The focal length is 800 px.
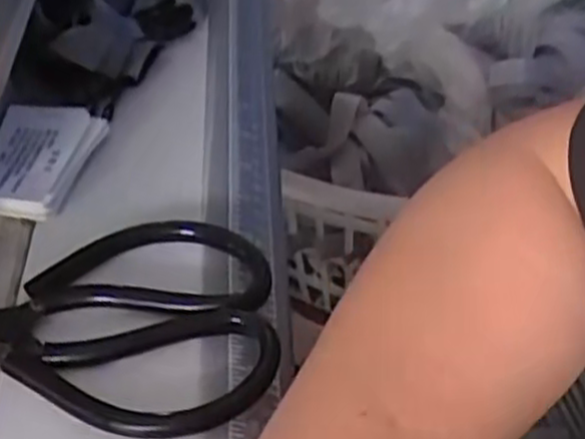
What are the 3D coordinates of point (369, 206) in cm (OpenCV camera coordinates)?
(5.7, -0.9, 59.3)

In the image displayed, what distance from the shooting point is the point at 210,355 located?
32.3cm

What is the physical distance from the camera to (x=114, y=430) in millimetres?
292

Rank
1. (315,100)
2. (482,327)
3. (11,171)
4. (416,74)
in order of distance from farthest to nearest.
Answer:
(416,74) > (315,100) > (11,171) > (482,327)

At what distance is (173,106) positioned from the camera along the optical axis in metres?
0.44

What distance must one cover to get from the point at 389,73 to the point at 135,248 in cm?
45.2

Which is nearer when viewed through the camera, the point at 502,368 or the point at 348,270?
the point at 502,368

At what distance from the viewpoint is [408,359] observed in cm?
26.1

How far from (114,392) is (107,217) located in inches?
4.52

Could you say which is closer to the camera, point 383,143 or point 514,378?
point 514,378

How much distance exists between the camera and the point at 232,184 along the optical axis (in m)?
0.40

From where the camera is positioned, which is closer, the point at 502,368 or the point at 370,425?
the point at 370,425

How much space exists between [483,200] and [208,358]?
12.5 cm

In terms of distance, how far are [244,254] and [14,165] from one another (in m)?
0.12

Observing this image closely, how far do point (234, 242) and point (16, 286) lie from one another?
0.10 meters

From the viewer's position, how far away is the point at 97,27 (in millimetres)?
447

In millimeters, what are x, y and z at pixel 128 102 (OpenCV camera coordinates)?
(-92, -65, 444)

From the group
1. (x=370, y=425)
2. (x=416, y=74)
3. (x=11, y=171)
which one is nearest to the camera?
(x=370, y=425)

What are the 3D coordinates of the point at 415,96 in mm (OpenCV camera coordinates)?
(110, -110, 717)

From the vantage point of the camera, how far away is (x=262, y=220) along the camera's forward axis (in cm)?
39.8

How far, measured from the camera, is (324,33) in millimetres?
812

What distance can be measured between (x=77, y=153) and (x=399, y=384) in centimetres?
21.9

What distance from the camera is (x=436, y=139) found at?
666mm
